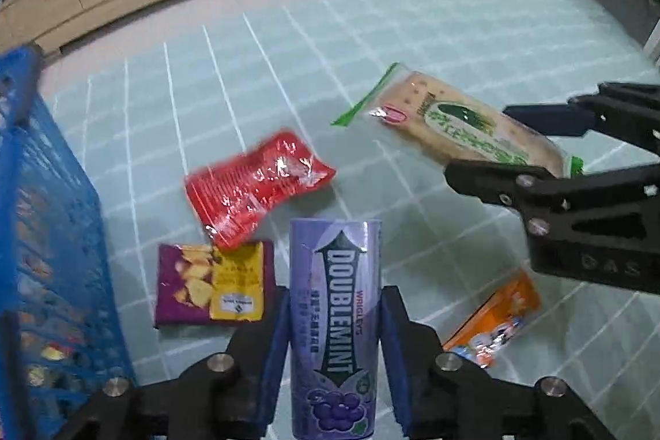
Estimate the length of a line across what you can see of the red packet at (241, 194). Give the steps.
True size ≈ 8.6 cm
Edges: (199, 218), (313, 155)
Apparent size = √((313 − 199)² + (218 − 155)²) = 130 px
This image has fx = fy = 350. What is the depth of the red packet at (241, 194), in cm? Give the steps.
Depth = focal length × true size / apparent size = 350 × 8.6 / 130 = 23.2 cm
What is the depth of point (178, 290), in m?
0.185
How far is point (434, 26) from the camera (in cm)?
34.2
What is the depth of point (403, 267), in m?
0.206
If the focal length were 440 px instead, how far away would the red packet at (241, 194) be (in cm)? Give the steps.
Depth = focal length × true size / apparent size = 440 × 8.6 / 130 = 29.1 cm
